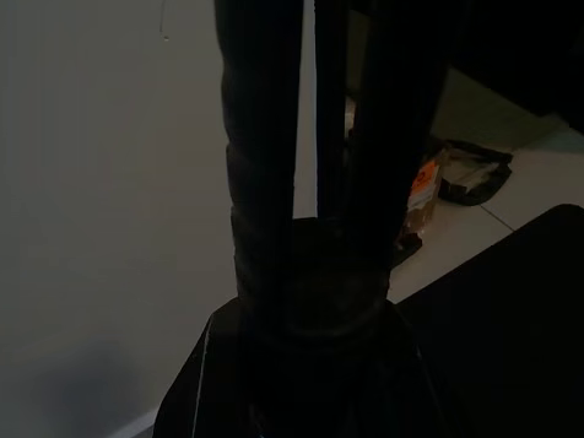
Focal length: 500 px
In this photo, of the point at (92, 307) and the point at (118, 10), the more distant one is the point at (92, 307).
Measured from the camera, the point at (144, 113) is 15.9 in away.
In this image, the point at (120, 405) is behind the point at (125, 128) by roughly 8.3 in.
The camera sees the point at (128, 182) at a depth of 17.1 in.
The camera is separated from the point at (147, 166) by 17.1 in.
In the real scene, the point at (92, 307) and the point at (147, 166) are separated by 6.5 in, point to point.
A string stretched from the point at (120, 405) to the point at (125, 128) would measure 15.1 in.
